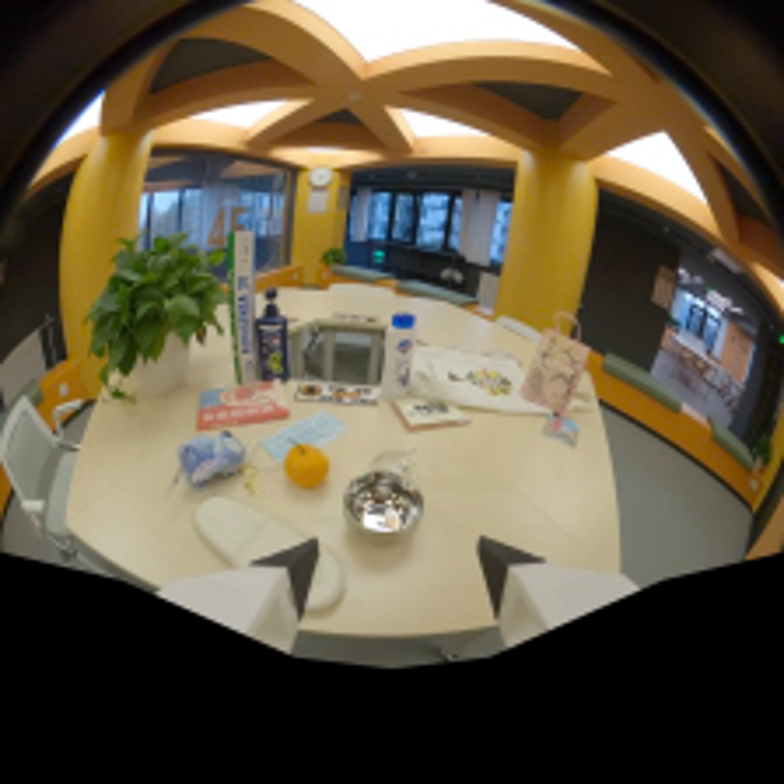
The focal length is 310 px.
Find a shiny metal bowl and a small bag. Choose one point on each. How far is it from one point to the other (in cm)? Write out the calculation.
Shiny metal bowl: at (383, 502), depth ≈ 41.4 cm
Small bag: at (558, 372), depth ≈ 76.3 cm
Offset in the image plane ≈ 52.0 cm
Depth offset = 76.3 − 41.4 = 34.9 cm
Total distance = √(offset in the image plane² + depth offset²) = √(52.0² + 34.9²) = 62.6 cm
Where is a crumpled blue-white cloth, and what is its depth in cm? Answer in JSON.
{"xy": [211, 460], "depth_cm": 42.3}
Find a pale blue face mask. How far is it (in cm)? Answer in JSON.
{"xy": [302, 432], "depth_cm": 59.8}
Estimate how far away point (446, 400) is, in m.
0.757
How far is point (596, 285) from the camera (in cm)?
327.5
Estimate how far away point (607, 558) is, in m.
0.370
